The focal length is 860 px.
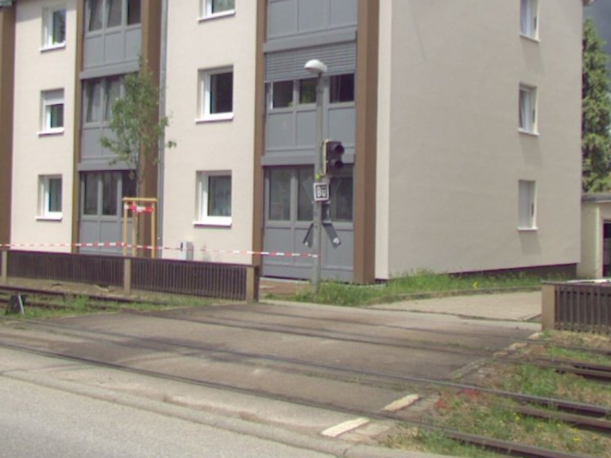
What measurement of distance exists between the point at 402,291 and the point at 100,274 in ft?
18.8

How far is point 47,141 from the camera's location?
85.6 ft

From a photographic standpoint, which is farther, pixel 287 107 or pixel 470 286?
pixel 287 107

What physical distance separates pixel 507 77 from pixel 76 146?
12.2 meters

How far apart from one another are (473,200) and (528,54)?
204 inches

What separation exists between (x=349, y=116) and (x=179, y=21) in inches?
252

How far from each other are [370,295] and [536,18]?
43.6 feet

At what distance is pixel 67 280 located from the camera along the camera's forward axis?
54.8ft

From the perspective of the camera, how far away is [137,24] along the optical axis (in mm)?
25347

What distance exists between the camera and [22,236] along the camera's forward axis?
88.3 feet

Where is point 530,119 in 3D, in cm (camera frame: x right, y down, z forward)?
(639, -306, 2532)

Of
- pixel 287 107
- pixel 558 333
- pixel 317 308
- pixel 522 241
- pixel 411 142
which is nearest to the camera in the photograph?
pixel 558 333

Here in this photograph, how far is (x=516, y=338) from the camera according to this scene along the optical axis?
1043cm

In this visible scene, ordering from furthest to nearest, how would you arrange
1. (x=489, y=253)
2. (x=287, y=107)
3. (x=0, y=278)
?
(x=489, y=253) > (x=287, y=107) > (x=0, y=278)

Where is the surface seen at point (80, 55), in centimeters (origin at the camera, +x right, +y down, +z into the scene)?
(-657, -492, 2428)

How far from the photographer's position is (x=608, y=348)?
10117 mm

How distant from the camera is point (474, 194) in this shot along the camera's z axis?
22.1m

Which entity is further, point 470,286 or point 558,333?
point 470,286

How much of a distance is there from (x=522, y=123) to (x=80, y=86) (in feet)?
42.0

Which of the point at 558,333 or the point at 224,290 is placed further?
the point at 224,290

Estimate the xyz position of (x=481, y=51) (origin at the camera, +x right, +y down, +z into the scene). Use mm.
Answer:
(4423, -4415, 22236)

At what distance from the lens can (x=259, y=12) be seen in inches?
800

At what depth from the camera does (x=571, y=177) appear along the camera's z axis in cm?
2729
